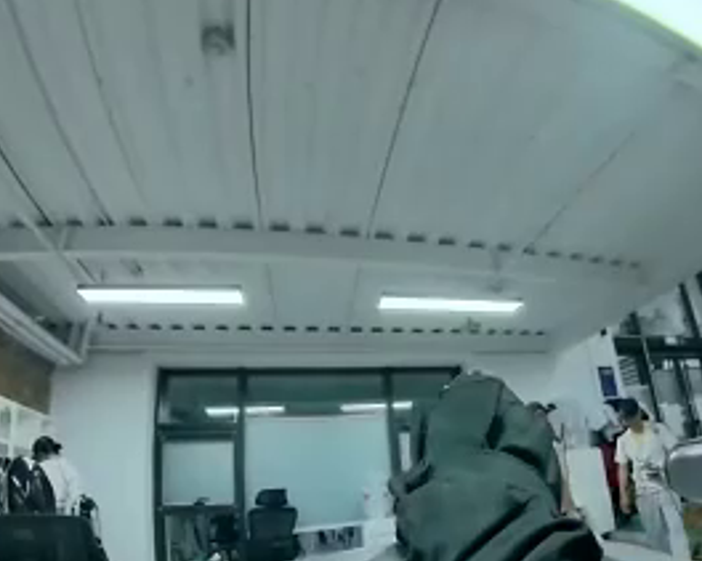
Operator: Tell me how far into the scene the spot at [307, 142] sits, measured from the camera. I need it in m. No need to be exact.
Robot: 2.29 m
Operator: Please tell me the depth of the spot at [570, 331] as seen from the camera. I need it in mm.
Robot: 4531 mm
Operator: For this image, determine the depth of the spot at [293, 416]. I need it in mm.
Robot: 4474 mm
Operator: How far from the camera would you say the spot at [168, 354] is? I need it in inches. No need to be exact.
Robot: 177 in
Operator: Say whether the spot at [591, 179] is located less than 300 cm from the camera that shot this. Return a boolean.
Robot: True
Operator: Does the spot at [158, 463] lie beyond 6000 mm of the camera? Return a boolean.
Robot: False
